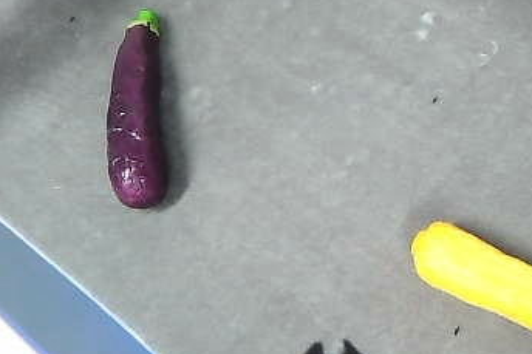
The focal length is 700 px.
Determine whether the eggplant at [136, 150] is wider than 2 centimetres. Answer in JSON. -> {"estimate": true}
How far into the scene is the yellow vegetable, counting from the camera (centimetres)? No need to be exact. Answer in JSON. -> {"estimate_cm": 41}
Distance, the eggplant at [136, 150] to the yellow vegetable at [460, 265] (centimetres)? No need to be exact. Answer in JSON. -> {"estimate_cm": 23}
